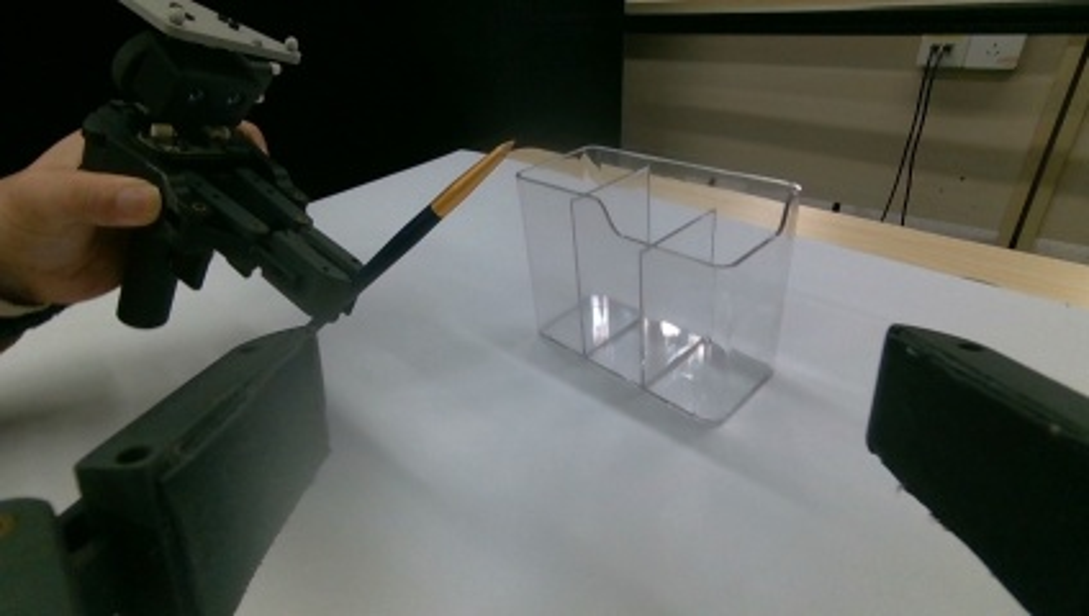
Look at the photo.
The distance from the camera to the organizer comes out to ten inches.
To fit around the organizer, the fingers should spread five inches.
